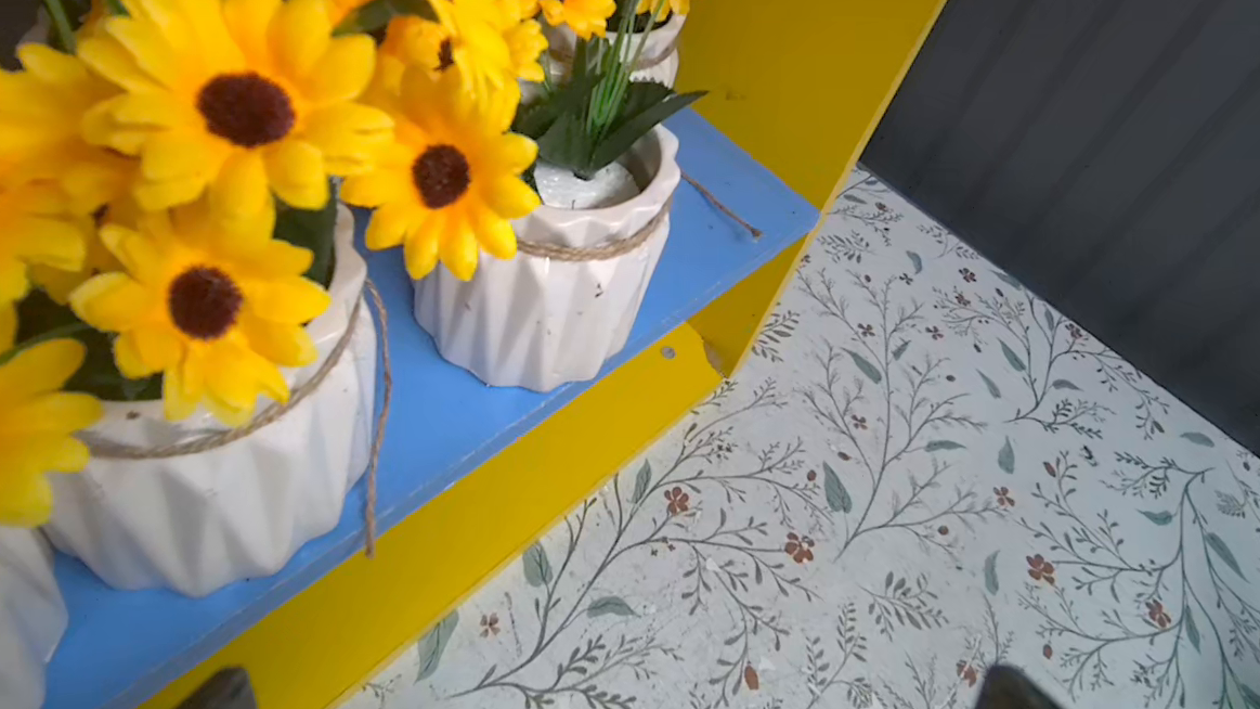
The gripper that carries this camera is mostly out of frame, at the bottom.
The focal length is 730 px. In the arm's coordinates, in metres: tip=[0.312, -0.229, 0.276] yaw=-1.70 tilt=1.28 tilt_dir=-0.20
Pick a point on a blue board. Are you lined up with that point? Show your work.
Blue board: pixel (139, 639)
Spot straight below the gripper: below the picture
Offset right in the picture ~ -0.098 m
Offset up in the picture ~ 0.044 m
Picture right, in the arm's axes = (cos(yaw), sin(yaw)) = (cos(-1.70), sin(-1.70)) = (-0.129, -0.992)
Picture up, in the arm's axes = (-sin(yaw), cos(yaw)) = (0.992, -0.129)
Move = offset right * picture right + offset up * picture up = -0.098 * (-0.129, -0.992) + 0.044 * (0.992, -0.129) = (0.056, 0.092) m
Goal = tip + move = (0.312, -0.229) + (0.056, 0.092) = (0.368, -0.137) m
Distance to move = sqrt(0.056**2 + 0.092**2) = 0.108 m
Lined up (within 0.02 m)? 0.108 >= 0.02, so no
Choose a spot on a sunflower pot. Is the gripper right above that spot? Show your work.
Sunflower pot: pixel (168, 517)
Spot straight below the gripper: below the picture
Offset right in the picture ~ -0.088 m
Offset up in the picture ~ 0.053 m
Picture right, in the arm's axes = (cos(yaw), sin(yaw)) = (cos(-1.70), sin(-1.70)) = (-0.129, -0.992)
Picture up, in the arm's axes = (-sin(yaw), cos(yaw)) = (0.992, -0.129)
Move = offset right * picture right + offset up * picture up = -0.088 * (-0.129, -0.992) + 0.053 * (0.992, -0.129) = (0.064, 0.080) m
Goal = tip + move = (0.312, -0.229) + (0.064, 0.080) = (0.376, -0.149) m
Distance to move = sqrt(0.064**2 + 0.080**2) = 0.102 m
Lined up (within 0.02 m)? 0.102 >= 0.02, so no
